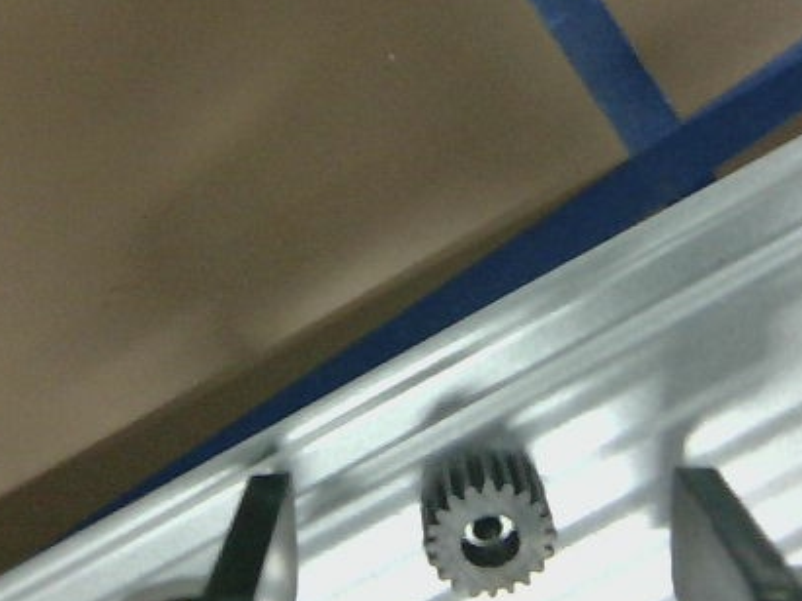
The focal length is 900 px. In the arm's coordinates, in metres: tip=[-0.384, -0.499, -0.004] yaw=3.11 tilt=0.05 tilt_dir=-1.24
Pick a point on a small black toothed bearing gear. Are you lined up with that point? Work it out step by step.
Small black toothed bearing gear: at (490, 533)
Going straight down, the gripper lands at: (482, 520)
Gap right in the picture ≈ 0.000 m
Gap up in the picture ≈ 0.002 m
Picture right, in the arm's axes = (cos(yaw), sin(yaw)) = (cos(3.11), sin(3.11)) = (-1.000, 0.032)
Picture up, in the arm's axes = (-sin(yaw), cos(yaw)) = (-0.032, -1.000)
Move = gap right × picture right + gap up × picture up = 0.000 × (-1.000, 0.032) + 0.002 × (-0.032, -1.000) = (0.000, -0.002) m
Goal = tip + move = (-0.384, -0.499) + (0.000, -0.002) = (-0.384, -0.501) m
Distance to move = √(0.000² + (-0.002)²) = 0.002 m
Lined up (within 0.02 m)? 0.002 < 0.02, so yes
